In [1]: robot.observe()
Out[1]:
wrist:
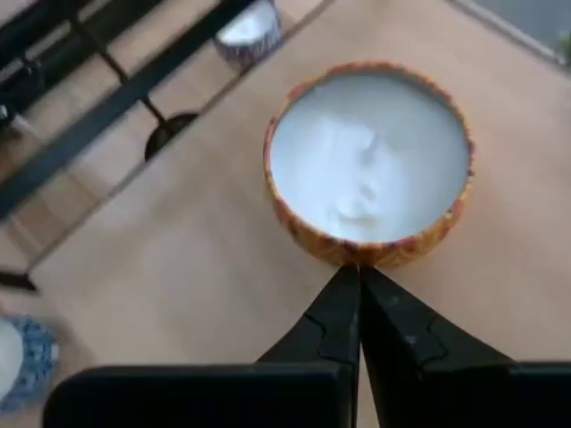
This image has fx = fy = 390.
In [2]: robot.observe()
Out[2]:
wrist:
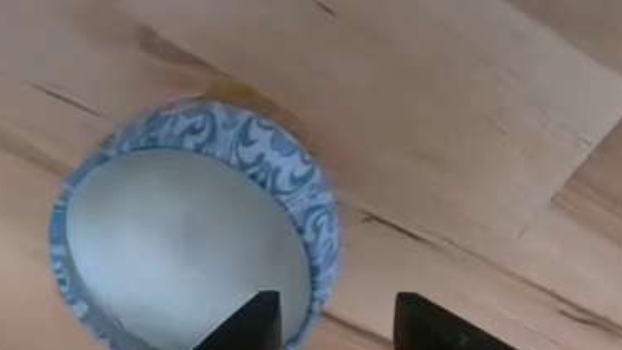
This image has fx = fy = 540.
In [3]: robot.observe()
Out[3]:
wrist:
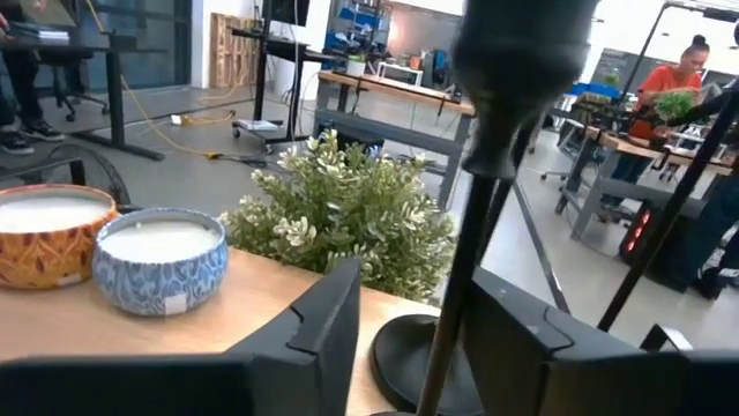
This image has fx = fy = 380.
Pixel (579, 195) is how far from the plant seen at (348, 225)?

Best guess: 355 centimetres.

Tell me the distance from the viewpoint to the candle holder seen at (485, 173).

Close to 7 centimetres.

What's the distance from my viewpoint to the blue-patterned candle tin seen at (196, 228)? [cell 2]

I'd estimate 11 centimetres.

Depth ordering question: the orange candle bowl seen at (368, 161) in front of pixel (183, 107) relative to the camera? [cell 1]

yes

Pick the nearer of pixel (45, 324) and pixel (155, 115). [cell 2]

I'd say pixel (155, 115).

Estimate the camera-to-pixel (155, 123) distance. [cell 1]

Roughly 34 centimetres.

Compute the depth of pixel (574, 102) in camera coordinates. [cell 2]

Estimated at 12 centimetres.

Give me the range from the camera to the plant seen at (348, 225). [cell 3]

That's 26 centimetres.

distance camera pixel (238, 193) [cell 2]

It's about 11 centimetres away.

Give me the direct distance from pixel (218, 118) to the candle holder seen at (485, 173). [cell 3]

I'd say 435 centimetres.

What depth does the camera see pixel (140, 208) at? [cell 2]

The camera is 11 centimetres from pixel (140, 208).

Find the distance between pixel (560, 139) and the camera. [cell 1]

Depth: 13 centimetres.

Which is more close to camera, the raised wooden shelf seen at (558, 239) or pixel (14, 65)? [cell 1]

Closer: the raised wooden shelf seen at (558, 239)

